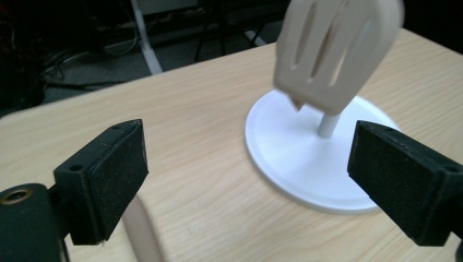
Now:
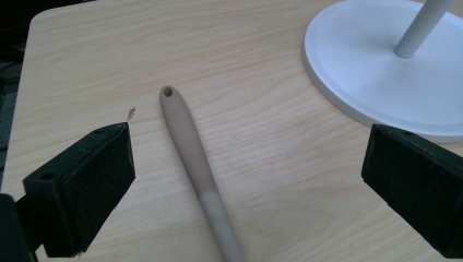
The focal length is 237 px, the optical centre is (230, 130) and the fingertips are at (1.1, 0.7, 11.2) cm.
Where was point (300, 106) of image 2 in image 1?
[245, 193]
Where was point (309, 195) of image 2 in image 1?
out of view
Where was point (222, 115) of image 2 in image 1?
[177, 210]
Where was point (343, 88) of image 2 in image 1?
[278, 173]
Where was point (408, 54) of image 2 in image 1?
[327, 135]
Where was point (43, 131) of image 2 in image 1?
out of view
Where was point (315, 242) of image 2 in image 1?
out of view
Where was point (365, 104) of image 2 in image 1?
[295, 185]
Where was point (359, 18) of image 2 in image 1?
[288, 104]
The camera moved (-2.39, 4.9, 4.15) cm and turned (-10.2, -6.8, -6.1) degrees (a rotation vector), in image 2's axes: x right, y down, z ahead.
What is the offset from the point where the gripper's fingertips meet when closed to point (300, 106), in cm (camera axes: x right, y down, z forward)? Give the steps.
Same point in image 1: (245, 193)
Lens distortion: small
Without the rotation = (245, 193) rotated by (10.2, 6.8, 6.1) degrees = (268, 153)
Disparity in y = 153 - 106 = 47 px
Pixels from centre = 153 - 130 = 23 px
Depth = (focal length * move down - pixels from centre * move ahead) / disparity = (237 * 4.9 - 23 * 4.15) / 47 = (1161.3 - 95.45) / 47 = 1065.85 / 47 = 22.7 cm
Right of the camera = (x - centre x) * depth / focal length = (300 - 230) * 22.7 / 237 = 6.7 cm
Down from the camera = (y - centre y) * depth / focal length = (106 - 130) * 22.7 / 237 = -2.3 cm
From the fingertips = (right, down, depth) - fingertips = (6.7, -2.3, 22.7) - (1.1, 0.7, 11.2) = (5.6, -3.0, 11.5) cm
Between the fingers? no
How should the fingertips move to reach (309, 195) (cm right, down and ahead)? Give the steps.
Same point in image 1: out of view, so can't triangulate
Estimated depth: about 18.4 cm
Right of the camera = (x - centre x) * depth / focal length = (309 - 230) * 18.4 / 237 = 6.1 cm
Down from the camera = (y - centre y) * depth / focal length = (195 - 130) * 18.4 / 237 = 5.0 cm
From the fingertips = (right, down, depth) - fingertips = (6.1, 5.0, 18.4) - (1.1, 0.7, 11.2) = (5.0, 4.3, 7.2) cm
Between the fingers? no
